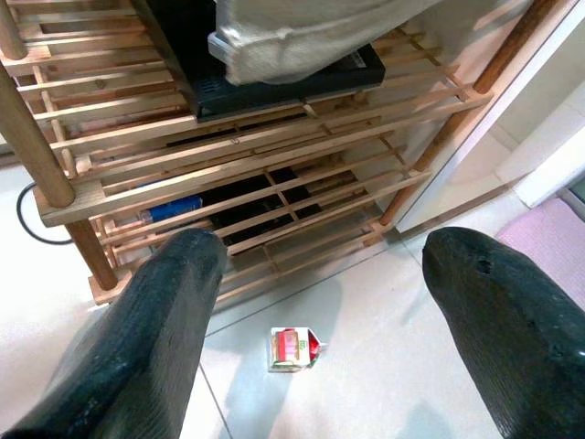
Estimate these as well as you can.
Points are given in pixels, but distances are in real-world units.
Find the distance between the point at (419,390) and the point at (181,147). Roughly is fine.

around 68 centimetres

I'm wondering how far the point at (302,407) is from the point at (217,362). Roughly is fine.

around 18 centimetres

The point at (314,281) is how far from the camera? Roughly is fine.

around 84 centimetres

